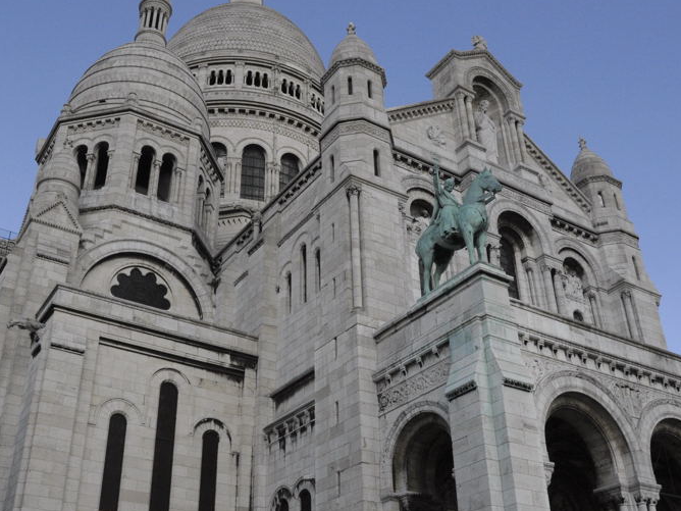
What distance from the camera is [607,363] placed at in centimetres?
2010

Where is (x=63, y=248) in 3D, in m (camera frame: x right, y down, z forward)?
(-10.01, -0.26, 27.80)

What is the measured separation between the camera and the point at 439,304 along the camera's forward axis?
64.7 ft

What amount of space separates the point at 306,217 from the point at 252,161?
19.4 metres

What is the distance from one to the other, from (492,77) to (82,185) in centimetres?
1743

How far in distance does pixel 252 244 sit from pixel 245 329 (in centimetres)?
338

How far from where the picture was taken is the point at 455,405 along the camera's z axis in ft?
58.7

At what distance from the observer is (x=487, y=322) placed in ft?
59.4

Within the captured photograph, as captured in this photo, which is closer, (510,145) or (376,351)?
(376,351)

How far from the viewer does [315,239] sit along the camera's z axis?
26.3 meters

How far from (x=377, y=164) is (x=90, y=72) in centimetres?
1752

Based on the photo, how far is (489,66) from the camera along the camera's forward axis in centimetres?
3213

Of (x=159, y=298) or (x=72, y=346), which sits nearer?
(x=72, y=346)

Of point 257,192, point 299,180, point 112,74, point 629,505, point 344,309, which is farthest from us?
point 257,192

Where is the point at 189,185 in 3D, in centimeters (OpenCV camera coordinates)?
(-656, -305, 3355)

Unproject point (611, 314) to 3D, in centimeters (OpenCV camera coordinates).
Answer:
(1025, 223, 3042)

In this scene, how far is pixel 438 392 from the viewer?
1891 cm

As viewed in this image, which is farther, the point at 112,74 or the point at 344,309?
the point at 112,74

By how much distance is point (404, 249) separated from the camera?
24.7 m

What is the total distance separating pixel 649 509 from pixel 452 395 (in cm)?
535

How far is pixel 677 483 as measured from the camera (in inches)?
908

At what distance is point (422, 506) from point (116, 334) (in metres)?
11.1

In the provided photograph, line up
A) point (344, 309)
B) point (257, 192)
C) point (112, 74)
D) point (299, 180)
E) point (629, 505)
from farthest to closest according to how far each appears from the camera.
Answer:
point (257, 192) > point (112, 74) > point (299, 180) > point (344, 309) > point (629, 505)
